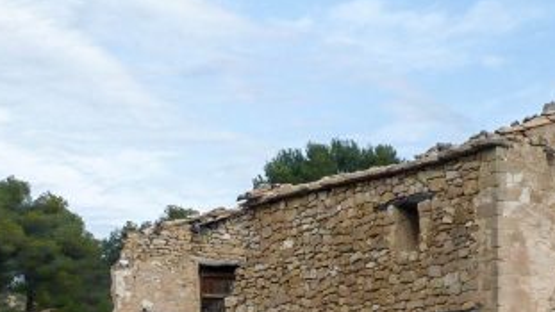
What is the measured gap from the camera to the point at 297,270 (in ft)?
58.4

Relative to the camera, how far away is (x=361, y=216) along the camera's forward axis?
16.6 metres

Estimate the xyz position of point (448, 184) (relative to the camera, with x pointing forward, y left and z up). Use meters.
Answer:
(15.06, -2.05, -0.34)

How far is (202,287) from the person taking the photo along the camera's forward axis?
22.8 metres

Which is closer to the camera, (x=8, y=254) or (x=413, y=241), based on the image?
(x=413, y=241)

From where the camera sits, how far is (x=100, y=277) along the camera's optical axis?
42.8 meters

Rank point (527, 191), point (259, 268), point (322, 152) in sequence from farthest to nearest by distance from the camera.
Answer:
point (322, 152), point (259, 268), point (527, 191)

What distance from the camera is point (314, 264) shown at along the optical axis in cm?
1744

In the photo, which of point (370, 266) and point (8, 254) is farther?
point (8, 254)

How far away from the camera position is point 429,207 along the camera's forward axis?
15.3m

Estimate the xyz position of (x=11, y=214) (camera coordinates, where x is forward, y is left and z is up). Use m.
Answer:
(41.76, 8.72, -1.94)

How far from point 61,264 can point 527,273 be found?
28.6 metres

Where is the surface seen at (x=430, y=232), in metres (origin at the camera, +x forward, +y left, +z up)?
(15.25, -1.86, -0.93)

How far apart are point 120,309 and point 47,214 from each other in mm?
21750

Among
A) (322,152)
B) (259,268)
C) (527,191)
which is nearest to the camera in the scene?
(527,191)

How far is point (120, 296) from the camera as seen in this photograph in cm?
2182

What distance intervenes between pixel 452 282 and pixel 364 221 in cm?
206

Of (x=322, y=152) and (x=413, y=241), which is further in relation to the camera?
(x=322, y=152)

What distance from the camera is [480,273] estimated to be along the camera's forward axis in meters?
14.3

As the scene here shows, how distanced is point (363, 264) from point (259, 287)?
2.71 metres

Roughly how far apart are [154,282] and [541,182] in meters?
9.56

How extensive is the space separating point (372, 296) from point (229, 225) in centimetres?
739

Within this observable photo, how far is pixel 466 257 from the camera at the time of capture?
14574 mm
